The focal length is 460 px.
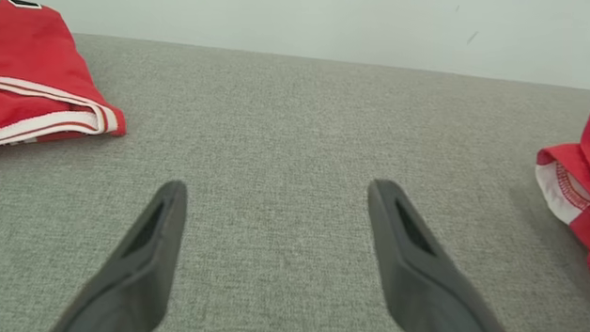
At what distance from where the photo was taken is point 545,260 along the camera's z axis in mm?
233

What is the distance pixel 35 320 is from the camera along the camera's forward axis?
174 millimetres

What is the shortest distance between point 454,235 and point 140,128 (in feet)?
0.61

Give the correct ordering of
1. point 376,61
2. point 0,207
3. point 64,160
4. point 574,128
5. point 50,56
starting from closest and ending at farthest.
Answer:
point 0,207 → point 64,160 → point 50,56 → point 574,128 → point 376,61

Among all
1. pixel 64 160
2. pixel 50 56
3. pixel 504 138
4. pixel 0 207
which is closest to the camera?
pixel 0 207

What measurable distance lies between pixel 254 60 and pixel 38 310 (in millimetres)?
276

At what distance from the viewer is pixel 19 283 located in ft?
0.60

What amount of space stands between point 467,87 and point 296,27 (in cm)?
24.9

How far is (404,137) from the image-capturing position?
305 mm

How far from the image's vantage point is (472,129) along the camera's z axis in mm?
329

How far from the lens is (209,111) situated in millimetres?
303

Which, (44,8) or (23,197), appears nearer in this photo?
(23,197)

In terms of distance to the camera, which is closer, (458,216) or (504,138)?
(458,216)

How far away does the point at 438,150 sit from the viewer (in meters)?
0.30

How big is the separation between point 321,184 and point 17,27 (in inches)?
8.69

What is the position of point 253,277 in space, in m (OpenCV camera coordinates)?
(-0.019, 0.048, 0.201)

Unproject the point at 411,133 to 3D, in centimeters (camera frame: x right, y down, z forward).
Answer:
(7.6, -2.2, 31.1)

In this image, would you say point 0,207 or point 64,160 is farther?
point 64,160

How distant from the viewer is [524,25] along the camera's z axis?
1.953 feet

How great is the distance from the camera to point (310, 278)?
204mm

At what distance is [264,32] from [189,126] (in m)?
0.33

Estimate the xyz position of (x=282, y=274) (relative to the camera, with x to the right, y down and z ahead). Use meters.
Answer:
(-0.006, 0.047, 0.204)

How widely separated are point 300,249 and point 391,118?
0.14 meters
